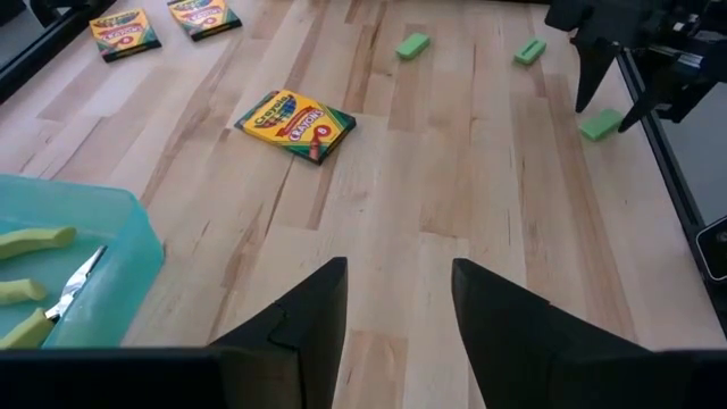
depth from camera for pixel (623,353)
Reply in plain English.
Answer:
Pixel (623,353) has a depth from the camera of 55 mm.
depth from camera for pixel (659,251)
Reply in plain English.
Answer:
The camera sees pixel (659,251) at a depth of 309 mm.
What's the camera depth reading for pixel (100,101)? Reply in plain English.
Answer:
From where the picture was taken, pixel (100,101) is about 424 mm away.
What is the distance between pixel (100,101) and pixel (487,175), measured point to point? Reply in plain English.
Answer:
Between pixel (100,101) and pixel (487,175), the distance is 443 mm.
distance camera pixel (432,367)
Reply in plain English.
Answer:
Seen from the camera, pixel (432,367) lies at a depth of 259 mm.
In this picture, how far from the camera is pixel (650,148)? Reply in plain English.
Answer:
The camera sees pixel (650,148) at a depth of 376 mm.
